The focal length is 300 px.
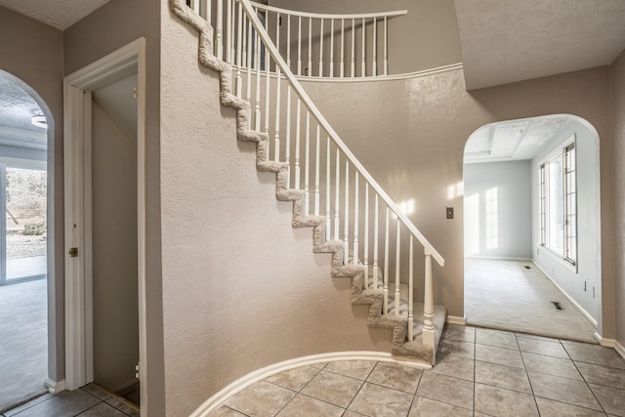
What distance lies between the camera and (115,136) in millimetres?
2215

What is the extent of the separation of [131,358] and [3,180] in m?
5.09

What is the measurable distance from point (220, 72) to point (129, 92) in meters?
0.70

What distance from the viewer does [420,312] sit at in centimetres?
285

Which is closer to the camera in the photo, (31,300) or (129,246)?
(129,246)

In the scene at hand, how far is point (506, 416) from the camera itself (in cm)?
169

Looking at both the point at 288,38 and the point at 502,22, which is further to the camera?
the point at 288,38

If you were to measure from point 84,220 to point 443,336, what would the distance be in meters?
3.07

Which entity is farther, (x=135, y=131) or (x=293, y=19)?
(x=293, y=19)

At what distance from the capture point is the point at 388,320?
225 centimetres

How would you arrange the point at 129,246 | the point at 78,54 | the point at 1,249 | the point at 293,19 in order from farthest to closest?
the point at 1,249 → the point at 293,19 → the point at 129,246 → the point at 78,54

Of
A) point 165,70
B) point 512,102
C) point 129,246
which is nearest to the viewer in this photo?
point 165,70

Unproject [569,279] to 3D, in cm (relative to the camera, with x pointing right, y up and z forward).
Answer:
(340, -94, 393)

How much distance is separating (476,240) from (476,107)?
5.44 m

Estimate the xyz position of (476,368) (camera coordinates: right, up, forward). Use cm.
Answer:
(121, -118, 220)

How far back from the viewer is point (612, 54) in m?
2.36

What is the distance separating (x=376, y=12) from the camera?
3.62 metres

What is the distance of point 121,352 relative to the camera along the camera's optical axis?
2.30 meters

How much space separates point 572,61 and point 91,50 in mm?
3585

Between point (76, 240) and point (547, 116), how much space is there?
3.97 metres

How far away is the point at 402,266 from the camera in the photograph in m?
3.29

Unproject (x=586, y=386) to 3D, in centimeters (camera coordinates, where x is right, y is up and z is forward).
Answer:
(182, -118, 198)

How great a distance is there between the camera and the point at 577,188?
142 inches
